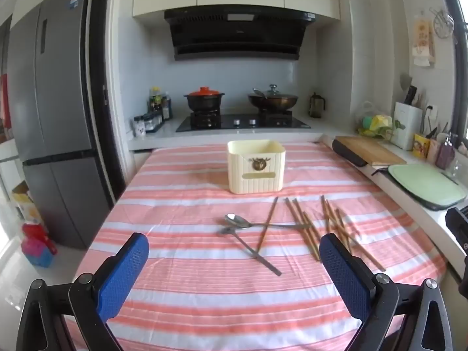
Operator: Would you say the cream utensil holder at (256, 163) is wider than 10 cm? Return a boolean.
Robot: True
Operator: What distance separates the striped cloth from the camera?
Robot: That's 28.0 cm.
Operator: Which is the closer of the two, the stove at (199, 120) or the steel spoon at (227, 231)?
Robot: The steel spoon is the nearer one.
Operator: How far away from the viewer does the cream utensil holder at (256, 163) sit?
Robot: Close to 55.2 cm.
